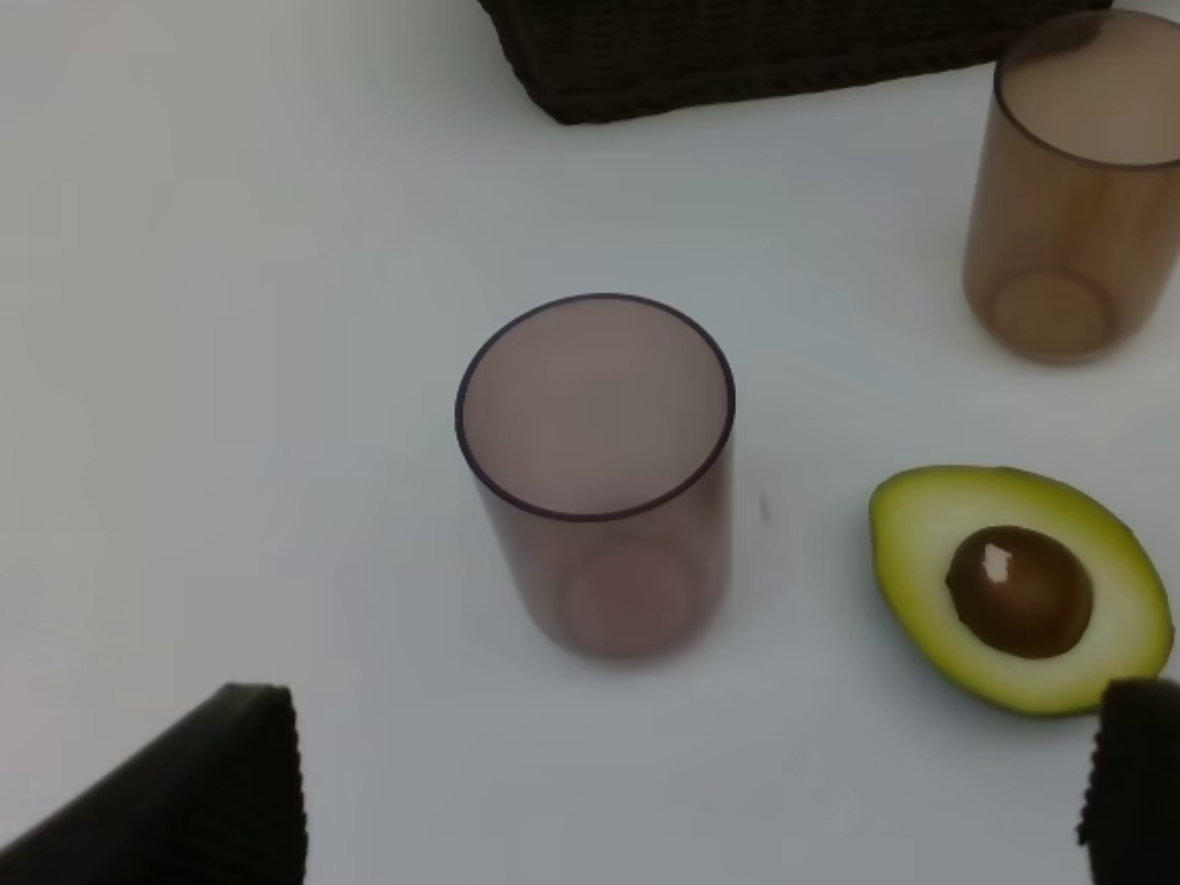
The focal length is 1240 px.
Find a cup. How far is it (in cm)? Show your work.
Position in the image: (595, 406)
Endpoints: (596, 296), (596, 656)
Size in the image = 656 - 296 = 360 px
Physical size ≈ 10.9 cm
Depth = focal length · physical size / size in the image = 1240 · 10.9 / 360 = 37.5 cm
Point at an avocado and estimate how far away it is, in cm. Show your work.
Position in the image: (1023, 586)
Endpoints: (881, 591), (1164, 591)
Size in the image = 1164 - 881 = 283 px
Physical size ≈ 7.6 cm
Depth = focal length · physical size / size in the image = 1240 · 7.6 / 283 = 33.3 cm
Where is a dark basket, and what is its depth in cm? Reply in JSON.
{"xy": [625, 17], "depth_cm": 46.9}
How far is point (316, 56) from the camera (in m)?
0.56
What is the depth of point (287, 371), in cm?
45.6
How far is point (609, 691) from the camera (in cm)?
37.8
